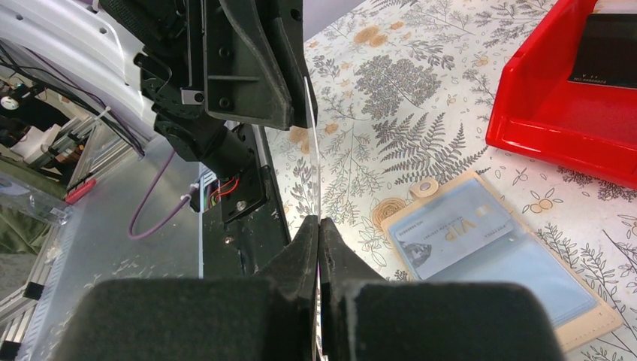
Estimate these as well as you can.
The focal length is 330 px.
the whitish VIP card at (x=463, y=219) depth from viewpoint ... 0.287 m
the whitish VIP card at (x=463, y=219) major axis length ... 0.095 m
